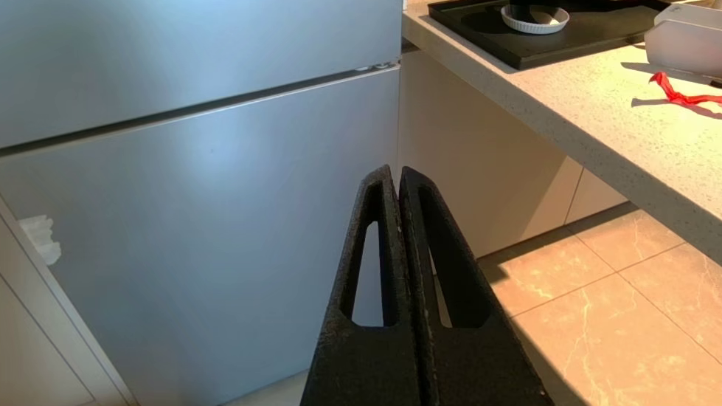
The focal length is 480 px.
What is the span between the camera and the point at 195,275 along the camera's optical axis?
87.2cm

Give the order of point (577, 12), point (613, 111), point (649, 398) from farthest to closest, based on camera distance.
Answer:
1. point (649, 398)
2. point (577, 12)
3. point (613, 111)

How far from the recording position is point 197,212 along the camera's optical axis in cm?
79.2

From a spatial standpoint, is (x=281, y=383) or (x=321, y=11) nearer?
(x=321, y=11)

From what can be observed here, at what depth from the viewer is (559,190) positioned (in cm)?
134.3

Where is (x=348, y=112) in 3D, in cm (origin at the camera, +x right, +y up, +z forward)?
(-2.0, 15.2, 80.0)

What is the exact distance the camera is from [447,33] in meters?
0.751

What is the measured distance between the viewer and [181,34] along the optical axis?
0.619 metres

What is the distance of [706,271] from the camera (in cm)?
145.3

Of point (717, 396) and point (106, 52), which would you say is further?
point (717, 396)

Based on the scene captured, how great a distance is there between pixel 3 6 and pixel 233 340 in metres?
0.727

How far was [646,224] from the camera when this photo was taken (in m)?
1.579

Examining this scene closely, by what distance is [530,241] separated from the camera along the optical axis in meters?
1.534

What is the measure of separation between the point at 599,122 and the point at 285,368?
0.919m

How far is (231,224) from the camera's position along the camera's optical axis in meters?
0.837

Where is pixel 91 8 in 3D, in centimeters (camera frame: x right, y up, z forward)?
(-31.7, 22.9, 56.0)

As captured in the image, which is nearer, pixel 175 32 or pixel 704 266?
pixel 175 32

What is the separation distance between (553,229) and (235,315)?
106.8 cm

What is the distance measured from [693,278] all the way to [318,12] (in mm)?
1376

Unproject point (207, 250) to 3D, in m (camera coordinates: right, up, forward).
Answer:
(-0.270, -0.083, 0.850)

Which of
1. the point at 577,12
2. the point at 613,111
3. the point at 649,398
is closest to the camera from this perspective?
the point at 613,111

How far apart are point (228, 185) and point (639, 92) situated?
0.600 meters

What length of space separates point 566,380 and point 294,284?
72.4 cm
